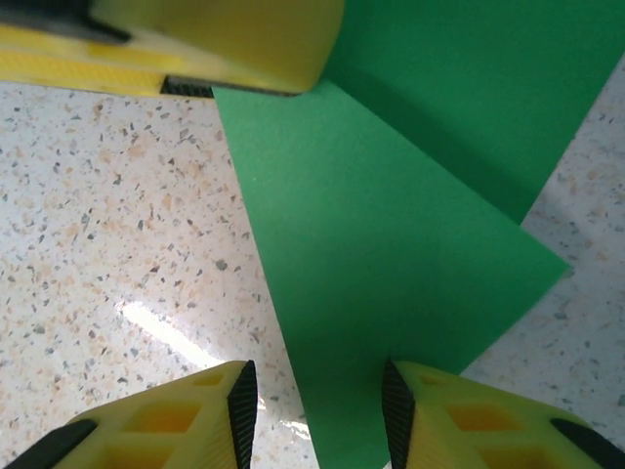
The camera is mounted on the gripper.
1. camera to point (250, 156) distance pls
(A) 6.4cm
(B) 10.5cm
(B) 10.5cm
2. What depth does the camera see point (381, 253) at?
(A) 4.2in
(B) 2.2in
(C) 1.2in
(A) 4.2in
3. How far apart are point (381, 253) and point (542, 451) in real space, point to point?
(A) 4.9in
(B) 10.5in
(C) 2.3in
(C) 2.3in
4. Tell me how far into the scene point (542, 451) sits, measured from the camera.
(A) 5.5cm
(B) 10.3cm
(A) 5.5cm
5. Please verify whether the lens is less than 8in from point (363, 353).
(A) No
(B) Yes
(B) Yes
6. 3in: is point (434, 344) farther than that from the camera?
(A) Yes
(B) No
(A) Yes
